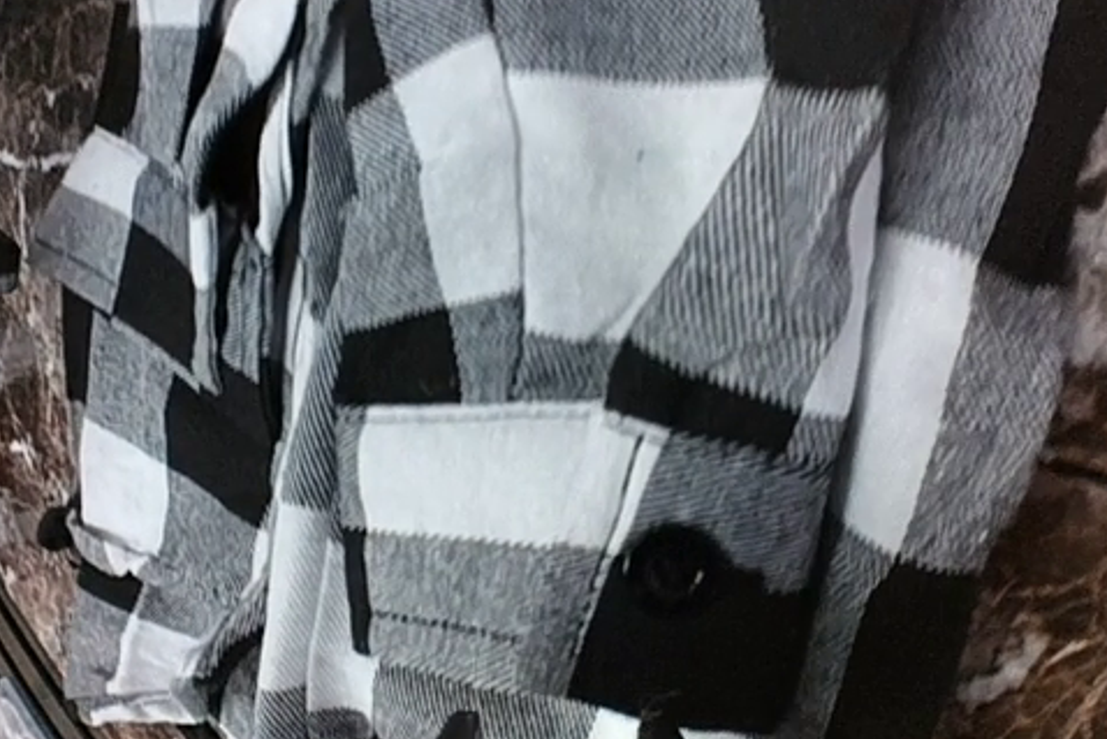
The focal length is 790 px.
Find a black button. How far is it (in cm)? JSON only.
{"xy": [672, 564], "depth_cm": 9.8}
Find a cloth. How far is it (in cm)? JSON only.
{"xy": [554, 235], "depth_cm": 10.7}
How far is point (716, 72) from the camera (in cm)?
9.5
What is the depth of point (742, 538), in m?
0.094
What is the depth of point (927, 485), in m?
0.086
